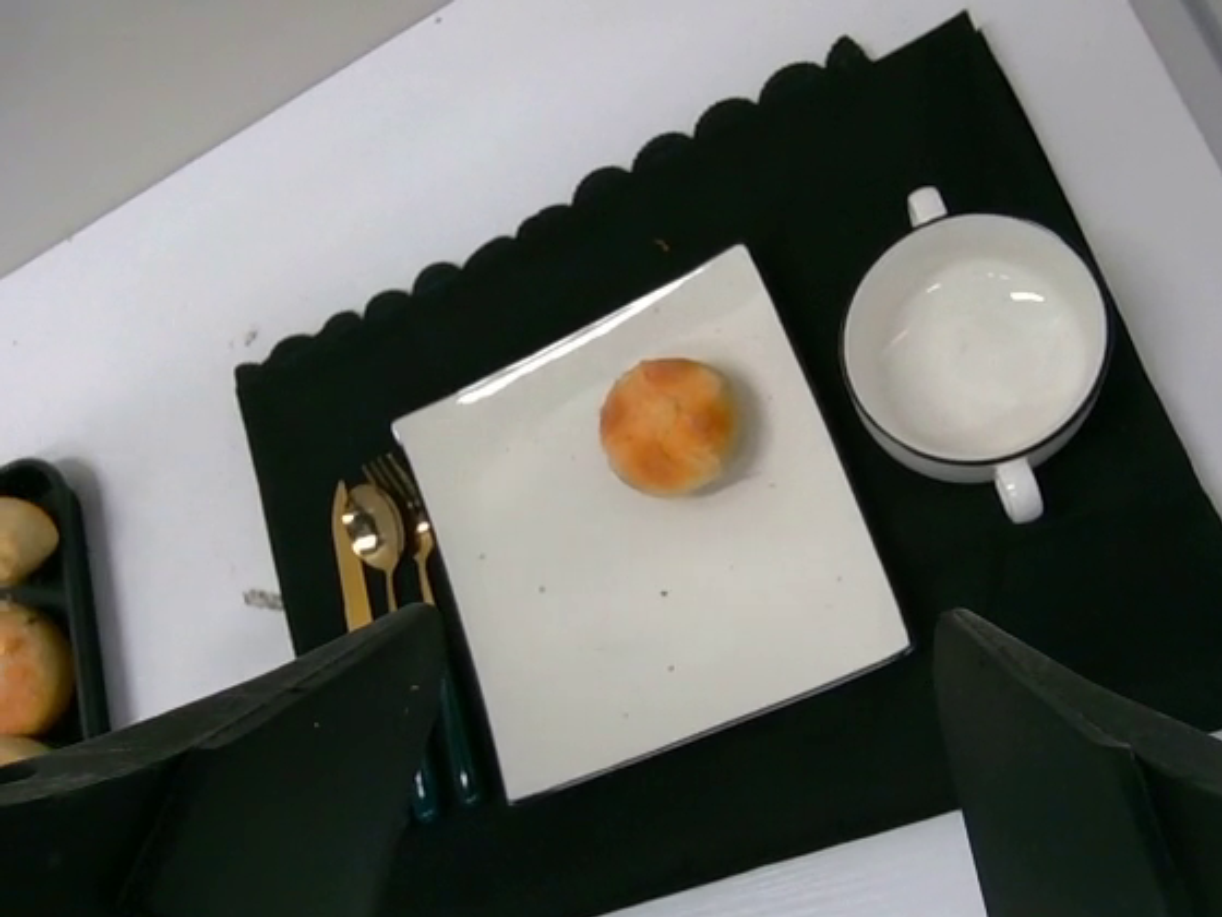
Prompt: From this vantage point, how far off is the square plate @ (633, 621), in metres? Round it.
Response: About 0.42 m.

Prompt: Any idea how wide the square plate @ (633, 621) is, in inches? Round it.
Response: About 8 in.

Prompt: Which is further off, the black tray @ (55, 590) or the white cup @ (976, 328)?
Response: The black tray.

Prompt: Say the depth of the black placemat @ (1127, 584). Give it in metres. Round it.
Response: About 0.36 m.

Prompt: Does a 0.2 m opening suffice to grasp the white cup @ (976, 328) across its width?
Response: Yes.

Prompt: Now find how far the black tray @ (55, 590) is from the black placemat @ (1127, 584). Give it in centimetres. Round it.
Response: About 63 cm.

